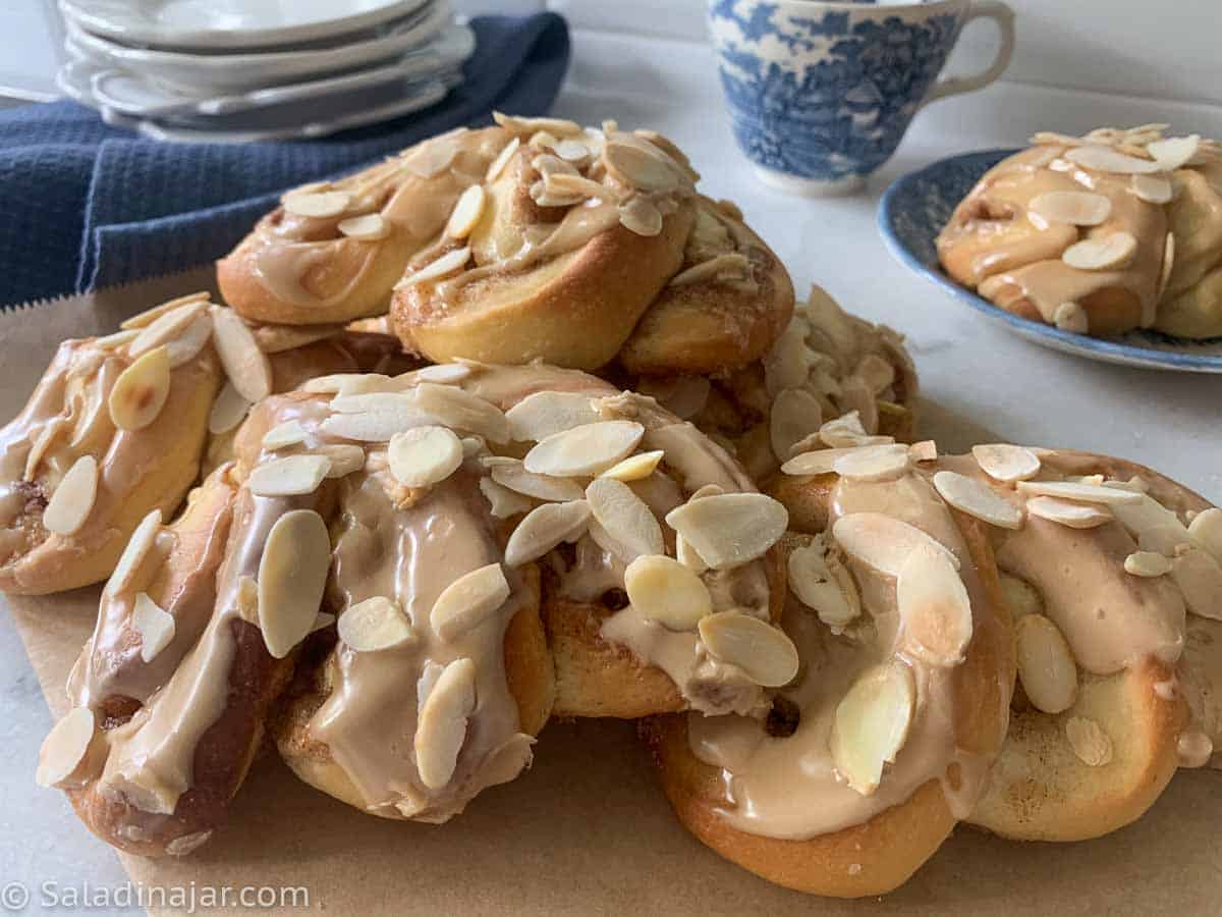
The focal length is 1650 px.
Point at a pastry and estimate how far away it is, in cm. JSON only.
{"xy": [418, 595], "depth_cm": 29.0}
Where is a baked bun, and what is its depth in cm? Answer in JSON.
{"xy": [861, 695], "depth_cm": 29.6}
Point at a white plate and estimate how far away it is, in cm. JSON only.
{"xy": [210, 106], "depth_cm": 56.7}
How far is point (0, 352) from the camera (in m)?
0.440
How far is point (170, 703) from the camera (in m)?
0.294
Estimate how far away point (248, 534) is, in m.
0.299
